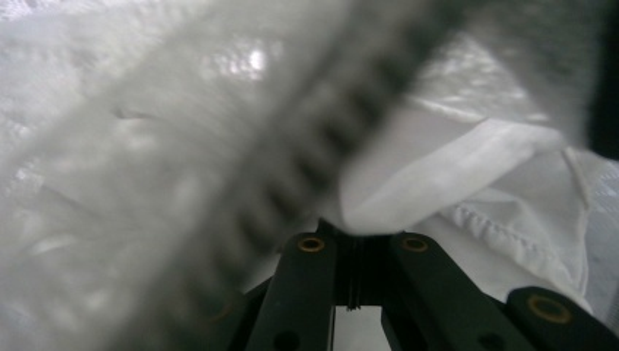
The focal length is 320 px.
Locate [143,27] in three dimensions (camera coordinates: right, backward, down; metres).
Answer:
(-0.109, -0.207, -0.098)

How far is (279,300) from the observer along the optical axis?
54mm

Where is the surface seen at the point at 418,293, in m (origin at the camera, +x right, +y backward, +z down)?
(0.019, -0.056, 0.021)

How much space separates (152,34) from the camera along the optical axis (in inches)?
8.07

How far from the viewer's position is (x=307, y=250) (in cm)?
6.9

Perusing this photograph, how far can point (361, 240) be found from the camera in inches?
3.01

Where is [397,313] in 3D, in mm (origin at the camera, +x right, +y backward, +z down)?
(19, -68, 30)

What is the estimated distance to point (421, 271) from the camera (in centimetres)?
6.2

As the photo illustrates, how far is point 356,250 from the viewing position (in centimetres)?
7.6

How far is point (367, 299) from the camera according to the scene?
0.250 ft

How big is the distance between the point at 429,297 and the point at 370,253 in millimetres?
22

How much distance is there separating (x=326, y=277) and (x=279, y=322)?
0.013m

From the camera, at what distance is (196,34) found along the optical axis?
0.203 m

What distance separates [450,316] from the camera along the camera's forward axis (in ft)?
0.164

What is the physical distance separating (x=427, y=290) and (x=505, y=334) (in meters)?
0.013
